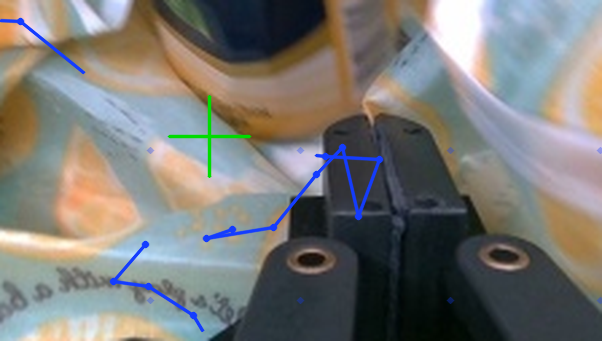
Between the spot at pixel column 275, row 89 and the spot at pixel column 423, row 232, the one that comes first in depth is the spot at pixel column 423, row 232.
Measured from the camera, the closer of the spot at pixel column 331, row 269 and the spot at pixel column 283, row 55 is the spot at pixel column 331, row 269.
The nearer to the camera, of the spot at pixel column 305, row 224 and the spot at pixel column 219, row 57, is the spot at pixel column 305, row 224.
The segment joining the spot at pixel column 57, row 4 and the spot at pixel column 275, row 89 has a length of 5 centimeters.
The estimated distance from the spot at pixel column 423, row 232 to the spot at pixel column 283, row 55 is 6 centimeters.
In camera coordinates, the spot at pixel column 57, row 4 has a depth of 13 centimeters.
